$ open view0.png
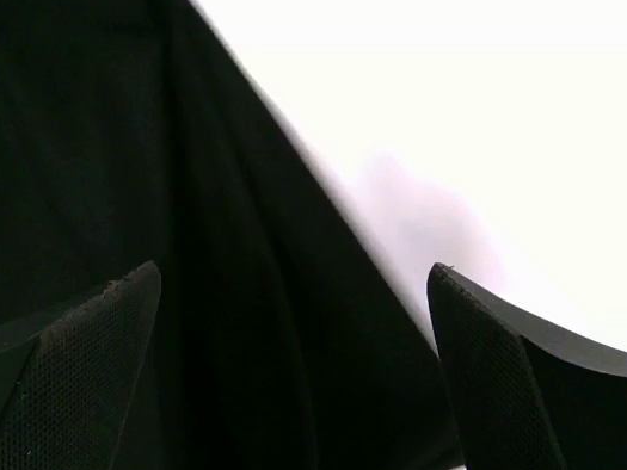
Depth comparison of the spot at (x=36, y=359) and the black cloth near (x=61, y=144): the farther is the black cloth near (x=61, y=144).
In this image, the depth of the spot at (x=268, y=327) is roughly 20.6 cm.
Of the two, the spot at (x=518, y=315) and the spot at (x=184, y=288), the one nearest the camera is the spot at (x=518, y=315).
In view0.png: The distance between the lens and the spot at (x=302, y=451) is 21.6 cm.
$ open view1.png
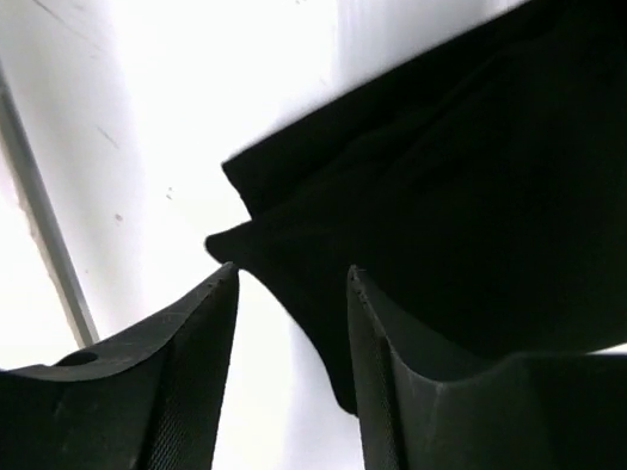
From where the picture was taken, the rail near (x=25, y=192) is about 27.5 cm away.
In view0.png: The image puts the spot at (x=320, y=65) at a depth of 19.3 cm.
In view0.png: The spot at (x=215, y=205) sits 19.3 cm from the camera.
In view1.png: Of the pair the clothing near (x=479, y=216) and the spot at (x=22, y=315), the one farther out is the spot at (x=22, y=315).
